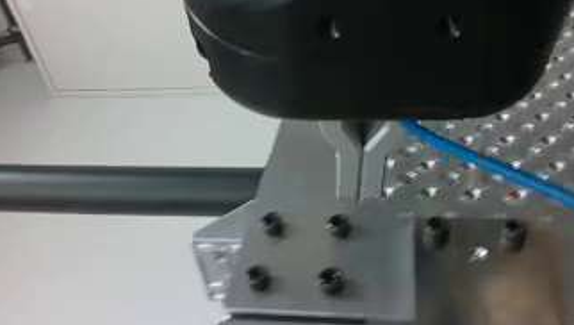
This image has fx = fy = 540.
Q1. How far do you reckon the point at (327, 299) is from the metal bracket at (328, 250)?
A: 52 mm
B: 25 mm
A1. B

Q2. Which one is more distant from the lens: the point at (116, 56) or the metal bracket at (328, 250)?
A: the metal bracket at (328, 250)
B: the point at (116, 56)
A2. B

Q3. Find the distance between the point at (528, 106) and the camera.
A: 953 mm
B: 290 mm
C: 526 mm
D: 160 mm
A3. B

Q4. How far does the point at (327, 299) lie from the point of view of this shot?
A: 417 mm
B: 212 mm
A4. B

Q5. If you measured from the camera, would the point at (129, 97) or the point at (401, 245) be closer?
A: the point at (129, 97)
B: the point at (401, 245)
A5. B

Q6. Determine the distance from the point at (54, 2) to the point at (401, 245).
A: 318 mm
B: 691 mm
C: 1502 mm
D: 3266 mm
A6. C

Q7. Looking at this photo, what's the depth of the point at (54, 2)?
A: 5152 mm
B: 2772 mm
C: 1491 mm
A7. C

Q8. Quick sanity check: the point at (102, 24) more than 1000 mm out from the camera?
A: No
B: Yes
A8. B

